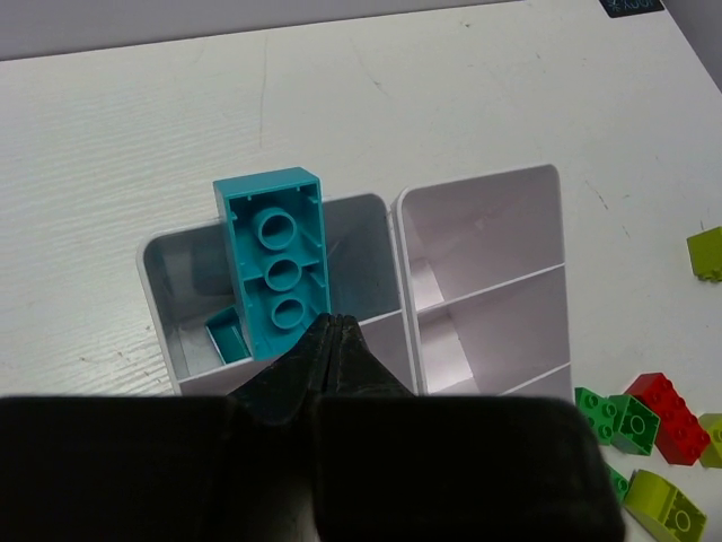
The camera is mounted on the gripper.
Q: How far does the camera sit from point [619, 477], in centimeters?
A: 32.0 centimeters from the camera.
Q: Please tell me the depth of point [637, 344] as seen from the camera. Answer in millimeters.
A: I'd say 374 millimeters.
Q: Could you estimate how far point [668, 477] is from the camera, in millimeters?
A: Roughly 344 millimeters from the viewpoint.
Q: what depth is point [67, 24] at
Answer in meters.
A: It's 0.278 meters away.
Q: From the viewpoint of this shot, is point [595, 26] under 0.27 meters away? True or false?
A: false
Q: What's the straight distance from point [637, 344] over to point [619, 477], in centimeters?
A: Estimated: 11.4 centimeters.
